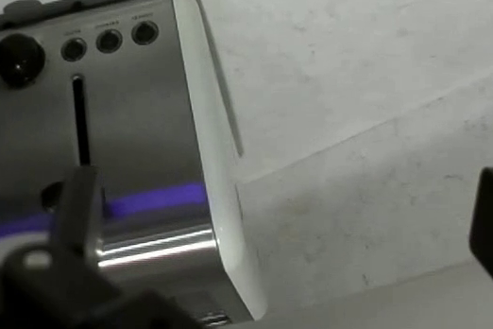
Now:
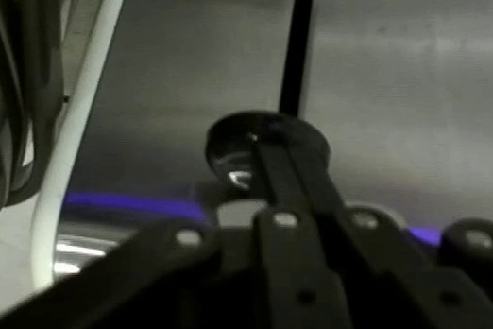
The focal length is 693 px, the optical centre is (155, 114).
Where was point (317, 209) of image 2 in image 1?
on the gripper
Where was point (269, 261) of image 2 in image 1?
on the gripper
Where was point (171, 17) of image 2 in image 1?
[7, 122]
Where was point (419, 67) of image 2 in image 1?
[146, 115]
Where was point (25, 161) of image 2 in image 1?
out of view
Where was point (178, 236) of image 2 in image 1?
on the gripper
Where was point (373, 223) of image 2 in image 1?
on the gripper
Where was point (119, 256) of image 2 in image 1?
on the gripper
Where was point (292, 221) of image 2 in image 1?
on the gripper
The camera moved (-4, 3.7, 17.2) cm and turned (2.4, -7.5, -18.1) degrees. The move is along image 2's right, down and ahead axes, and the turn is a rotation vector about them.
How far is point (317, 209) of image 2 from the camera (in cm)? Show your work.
Same point in image 1: it moves with the camera, so can't triangulate
Depth by eye: about 13.6 cm
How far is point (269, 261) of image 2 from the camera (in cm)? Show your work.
Same point in image 1: it moves with the camera, so can't triangulate
Depth by eye: about 10.9 cm
